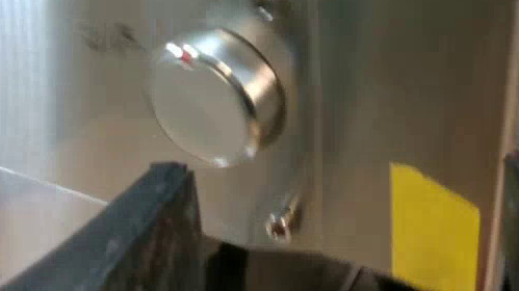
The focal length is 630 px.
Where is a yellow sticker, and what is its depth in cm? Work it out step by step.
Location: (435, 227)
Edge pixels: (391, 232), (479, 232)
Apparent span = 479 - 391 = 88 px
Actual span: about 2.6 cm
Distance from the camera = focal length * actual span / apparent span = 630 * 2.6 / 88 = 18.6 cm
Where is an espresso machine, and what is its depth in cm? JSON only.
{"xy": [426, 73], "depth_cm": 16.0}
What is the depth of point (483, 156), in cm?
16.3
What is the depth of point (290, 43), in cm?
17.3
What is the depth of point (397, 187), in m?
0.178
